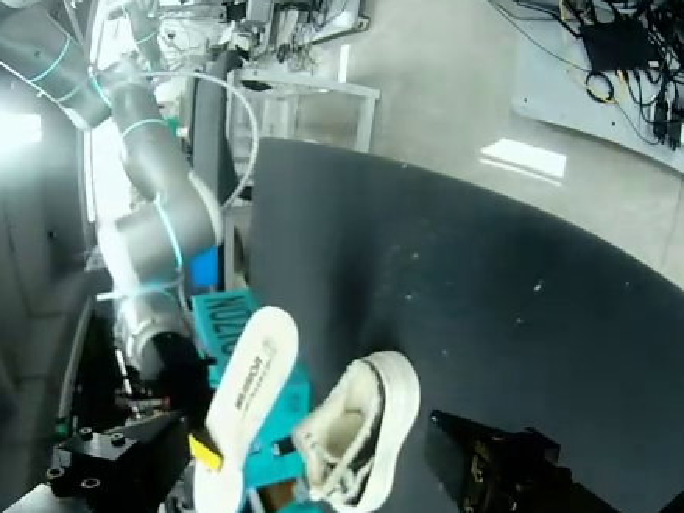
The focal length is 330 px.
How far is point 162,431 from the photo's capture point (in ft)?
0.245

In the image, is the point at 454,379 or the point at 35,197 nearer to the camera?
the point at 454,379

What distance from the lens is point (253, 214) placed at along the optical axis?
0.773 metres

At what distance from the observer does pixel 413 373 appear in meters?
0.304

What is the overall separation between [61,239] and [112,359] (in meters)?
1.993

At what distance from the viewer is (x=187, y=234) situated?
1.269ft

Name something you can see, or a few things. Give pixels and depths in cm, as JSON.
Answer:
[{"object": "shoe", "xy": [362, 432], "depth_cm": 28.2}]

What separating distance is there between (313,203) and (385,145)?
1097mm

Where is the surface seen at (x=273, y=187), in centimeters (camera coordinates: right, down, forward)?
(-13.4, -13.9, 64.1)

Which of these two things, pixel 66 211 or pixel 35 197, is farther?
pixel 66 211

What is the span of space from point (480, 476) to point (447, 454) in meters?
0.018

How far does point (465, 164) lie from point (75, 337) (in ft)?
15.587

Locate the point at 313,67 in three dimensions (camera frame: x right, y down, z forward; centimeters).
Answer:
(-15.1, -128.8, 196.9)

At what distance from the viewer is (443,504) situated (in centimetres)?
25.6

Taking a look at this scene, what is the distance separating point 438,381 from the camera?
0.277 metres

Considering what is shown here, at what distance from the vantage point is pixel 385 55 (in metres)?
1.355

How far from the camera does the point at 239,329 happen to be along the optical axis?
25.42 inches
